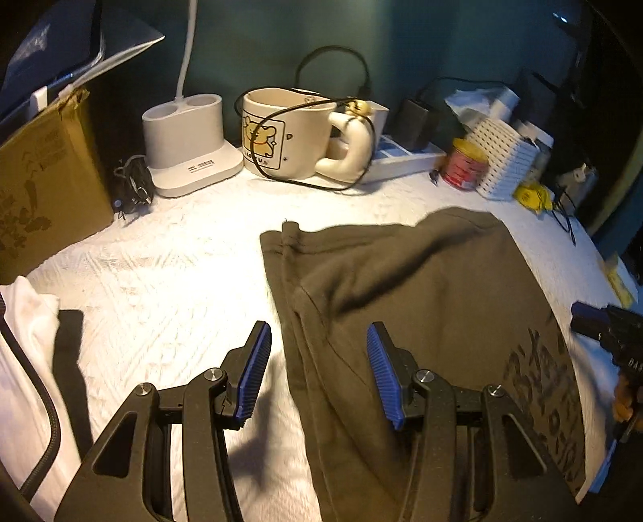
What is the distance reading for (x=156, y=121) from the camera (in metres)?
0.167

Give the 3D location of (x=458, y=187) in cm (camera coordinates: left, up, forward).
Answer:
(-19.8, 11.2, 30.2)

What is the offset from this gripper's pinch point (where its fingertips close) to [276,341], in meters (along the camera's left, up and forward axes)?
(0.025, -0.010, 0.010)

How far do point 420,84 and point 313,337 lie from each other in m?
0.314

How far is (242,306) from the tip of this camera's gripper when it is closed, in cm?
5.4

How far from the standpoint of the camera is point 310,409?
110 mm

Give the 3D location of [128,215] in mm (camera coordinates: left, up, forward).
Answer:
(177, 47, 176)

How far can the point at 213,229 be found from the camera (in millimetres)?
186

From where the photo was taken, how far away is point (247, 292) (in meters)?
0.157

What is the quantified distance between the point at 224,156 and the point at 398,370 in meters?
0.256

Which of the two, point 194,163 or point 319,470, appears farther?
point 194,163

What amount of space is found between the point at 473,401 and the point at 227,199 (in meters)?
0.228

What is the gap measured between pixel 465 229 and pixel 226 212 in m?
0.213

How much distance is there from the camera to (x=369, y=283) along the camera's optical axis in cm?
14.6

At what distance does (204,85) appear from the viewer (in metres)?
0.194

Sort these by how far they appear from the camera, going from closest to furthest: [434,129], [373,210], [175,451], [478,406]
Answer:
[478,406], [175,451], [373,210], [434,129]

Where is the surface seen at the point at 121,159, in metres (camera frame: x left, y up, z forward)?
(0.216, 0.116, 0.185)

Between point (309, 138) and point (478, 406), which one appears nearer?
point (478, 406)

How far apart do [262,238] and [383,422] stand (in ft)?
0.464

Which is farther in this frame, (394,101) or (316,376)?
(394,101)

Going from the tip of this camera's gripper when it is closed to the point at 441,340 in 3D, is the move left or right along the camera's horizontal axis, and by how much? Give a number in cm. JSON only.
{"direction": "right", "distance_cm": 7.6}

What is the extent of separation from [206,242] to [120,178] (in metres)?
0.124

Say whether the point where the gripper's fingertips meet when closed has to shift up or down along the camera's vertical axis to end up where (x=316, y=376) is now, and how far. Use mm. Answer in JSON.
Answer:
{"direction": "down", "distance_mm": 20}

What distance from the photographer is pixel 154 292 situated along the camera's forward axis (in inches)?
5.60

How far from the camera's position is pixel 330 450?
3.76 inches

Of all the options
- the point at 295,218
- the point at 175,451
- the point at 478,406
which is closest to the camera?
the point at 478,406

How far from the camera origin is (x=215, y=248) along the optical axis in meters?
0.174
